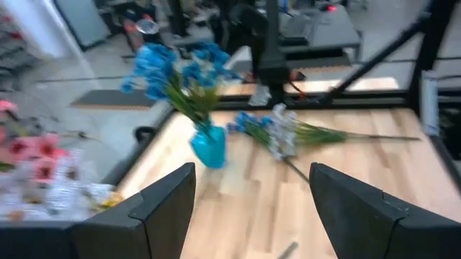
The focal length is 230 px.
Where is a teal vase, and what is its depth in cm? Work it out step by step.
Position in the image: (209, 139)
Edges: (191, 146), (225, 146)
Size in pixels = 225 − 191 = 34 px
Real size ≈ 7.9 cm
Depth = focal length × real size / size in pixels = 230 × 7.9 / 34 = 53.4 cm
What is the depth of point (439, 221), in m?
0.06
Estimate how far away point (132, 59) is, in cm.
421.1
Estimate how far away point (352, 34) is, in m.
0.93
